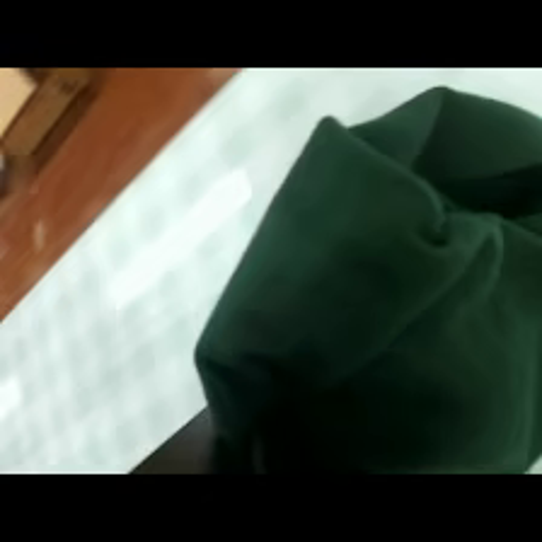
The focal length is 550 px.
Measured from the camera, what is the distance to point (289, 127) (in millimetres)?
571

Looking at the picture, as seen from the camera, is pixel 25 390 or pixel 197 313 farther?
pixel 25 390

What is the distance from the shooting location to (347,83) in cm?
52.6

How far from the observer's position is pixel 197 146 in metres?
0.663

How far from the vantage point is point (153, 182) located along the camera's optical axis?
71.6 cm

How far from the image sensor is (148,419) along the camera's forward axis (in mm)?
706

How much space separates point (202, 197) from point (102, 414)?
33.9 cm

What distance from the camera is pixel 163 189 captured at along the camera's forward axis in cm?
70.2

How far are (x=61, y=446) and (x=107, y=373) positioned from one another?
0.543 feet

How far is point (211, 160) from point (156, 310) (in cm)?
19.8

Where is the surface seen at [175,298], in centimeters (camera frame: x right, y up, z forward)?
(-7.3, 0.3, 67.9)

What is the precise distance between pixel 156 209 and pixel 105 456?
1.139 feet

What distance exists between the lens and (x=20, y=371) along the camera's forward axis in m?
0.937

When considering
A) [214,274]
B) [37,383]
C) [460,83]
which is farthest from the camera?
[37,383]

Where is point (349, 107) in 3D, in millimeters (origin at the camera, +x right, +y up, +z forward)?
(108, 182, 523)

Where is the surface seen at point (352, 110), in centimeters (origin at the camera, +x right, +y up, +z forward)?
(11.0, 18.0, 52.1)

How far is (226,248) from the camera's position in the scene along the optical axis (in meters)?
0.624

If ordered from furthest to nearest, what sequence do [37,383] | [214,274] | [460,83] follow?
[37,383], [214,274], [460,83]

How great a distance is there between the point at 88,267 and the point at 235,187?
299mm

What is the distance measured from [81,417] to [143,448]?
145mm

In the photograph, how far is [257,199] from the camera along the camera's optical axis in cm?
59.7

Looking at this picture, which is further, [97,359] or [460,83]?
[97,359]

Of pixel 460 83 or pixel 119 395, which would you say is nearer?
pixel 460 83
